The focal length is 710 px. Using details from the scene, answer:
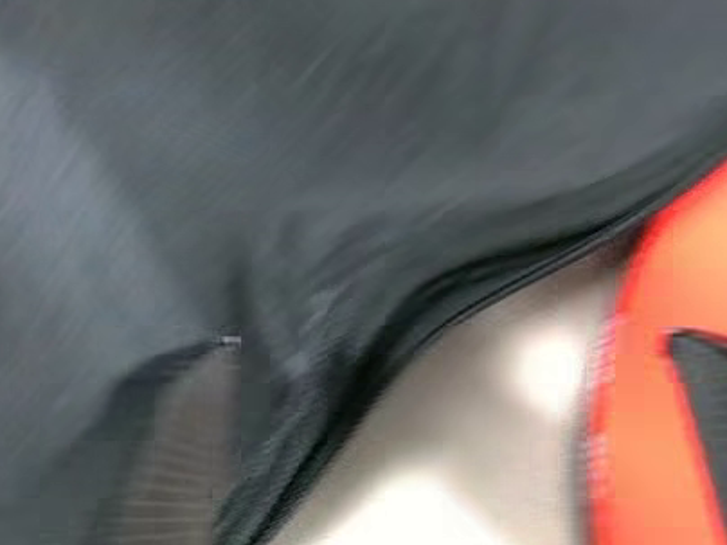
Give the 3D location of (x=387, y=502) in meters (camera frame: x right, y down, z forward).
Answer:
(0.006, 0.053, 0.160)

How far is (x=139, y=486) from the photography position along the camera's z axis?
6.9 centimetres

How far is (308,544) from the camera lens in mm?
158

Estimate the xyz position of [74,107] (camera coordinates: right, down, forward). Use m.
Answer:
(-0.073, -0.042, 0.181)

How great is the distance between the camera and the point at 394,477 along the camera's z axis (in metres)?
0.161

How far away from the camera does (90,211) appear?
17.6 centimetres

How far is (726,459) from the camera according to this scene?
9.1 centimetres

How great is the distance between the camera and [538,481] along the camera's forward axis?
0.161 metres

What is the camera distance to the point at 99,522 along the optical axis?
0.064 metres

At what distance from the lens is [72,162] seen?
0.586 ft

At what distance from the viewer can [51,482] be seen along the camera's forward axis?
2.69 inches

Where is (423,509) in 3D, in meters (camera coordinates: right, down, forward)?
(0.014, 0.054, 0.160)
